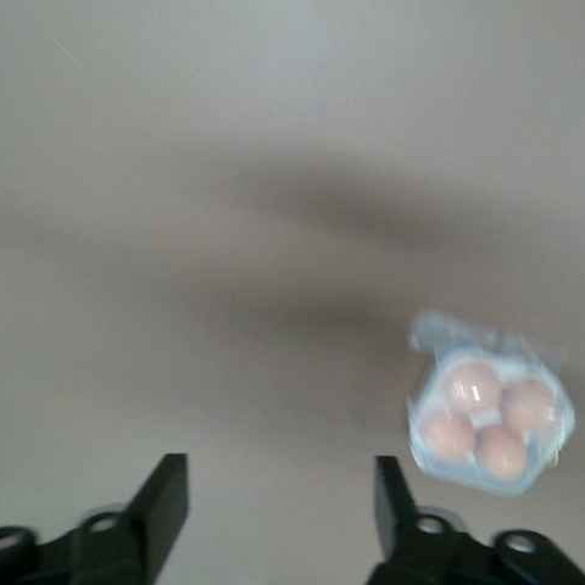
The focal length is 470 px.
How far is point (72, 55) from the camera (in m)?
0.304
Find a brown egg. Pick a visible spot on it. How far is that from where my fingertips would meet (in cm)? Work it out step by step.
Where the fingertips would meet: at (281, 476), depth: about 16.4 cm
Brown egg: at (500, 453), depth: about 36.2 cm
Ahead = object depth - fingertip depth = 36.2 - 16.4 = 19.8 cm
Right of the fingertips: about 15.6 cm
Down from the fingertips: about 5.8 cm
Total distance = sqrt(ahead^2 + right^2 + down^2) = sqrt(19.8^2 + 15.6^2 + 5.8^2) = 25.9 cm
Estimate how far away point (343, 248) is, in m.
0.354
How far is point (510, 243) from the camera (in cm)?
35.1
